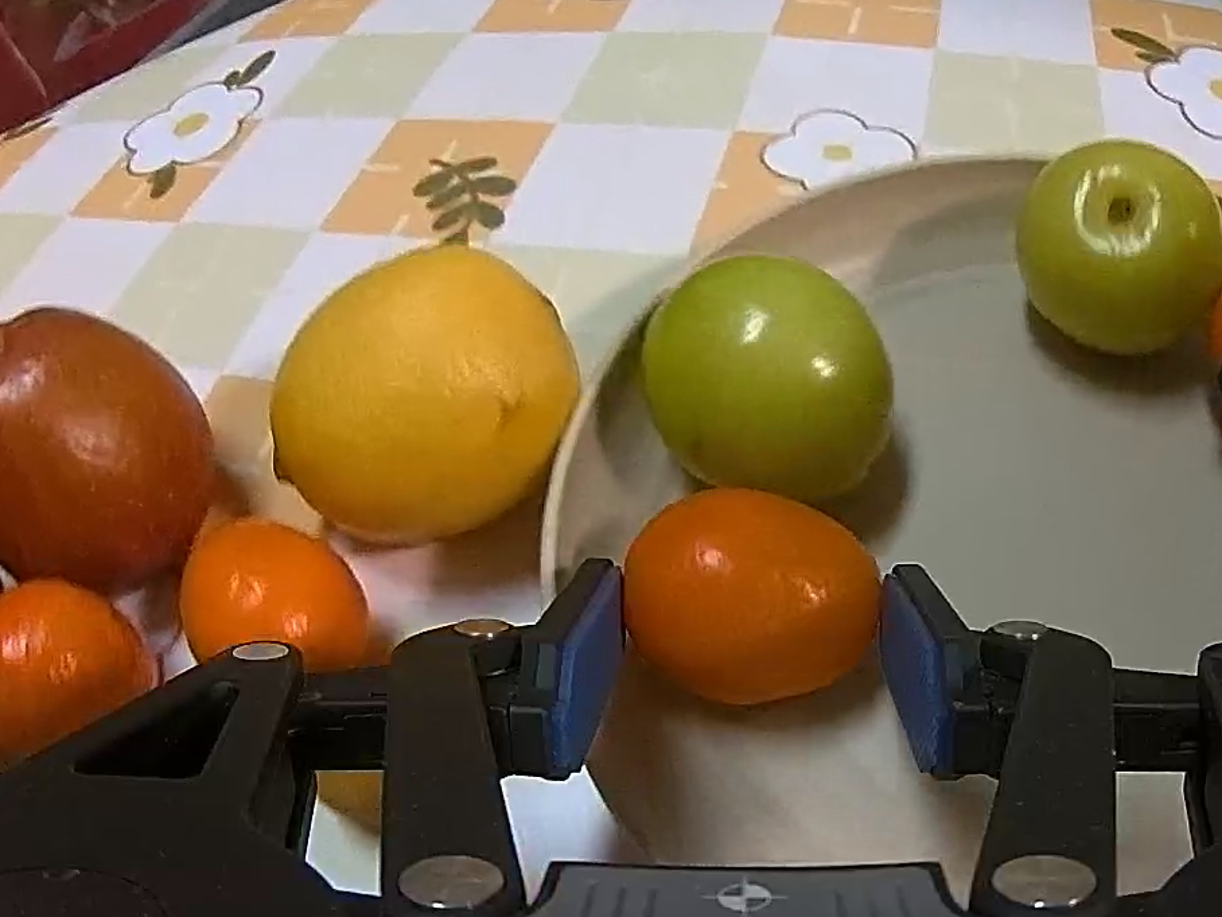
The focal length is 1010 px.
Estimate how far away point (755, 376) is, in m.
0.17
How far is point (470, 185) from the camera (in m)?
0.28
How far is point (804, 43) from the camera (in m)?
0.33
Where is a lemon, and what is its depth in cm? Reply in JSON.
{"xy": [425, 388], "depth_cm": 17.2}
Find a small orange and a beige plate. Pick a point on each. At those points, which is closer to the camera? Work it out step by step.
Small orange: at (751, 597), depth: about 14.9 cm
Beige plate: at (1105, 489), depth: about 20.0 cm
Compare the depths: 14.9 < 20.0
Closer: small orange
